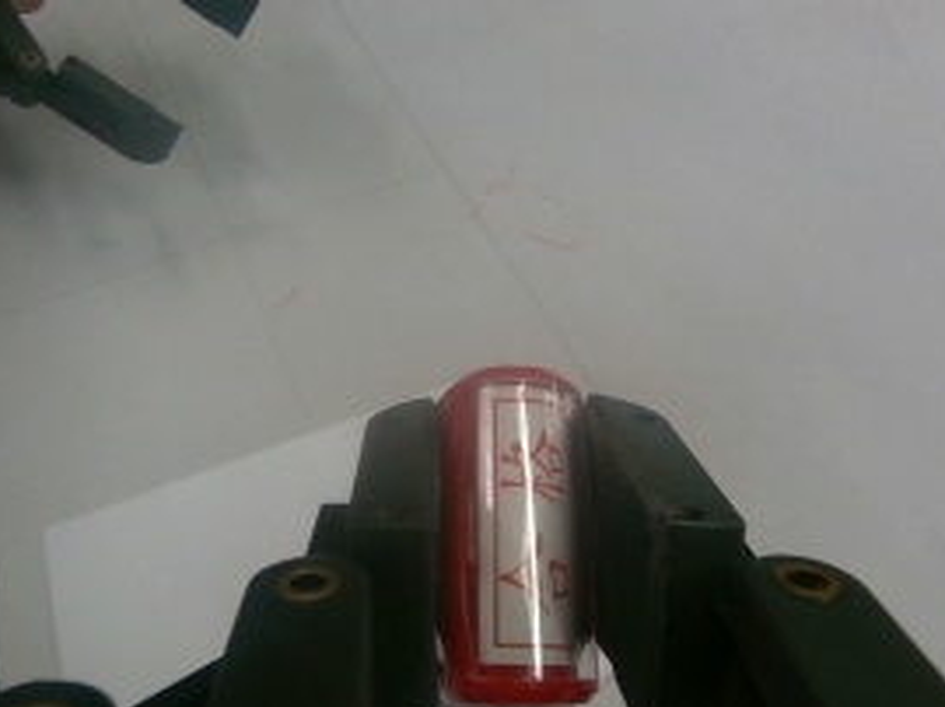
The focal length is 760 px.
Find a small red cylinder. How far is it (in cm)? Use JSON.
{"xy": [512, 610], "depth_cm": 8.5}
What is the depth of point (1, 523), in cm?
23.5
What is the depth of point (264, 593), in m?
0.069
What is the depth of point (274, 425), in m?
0.252
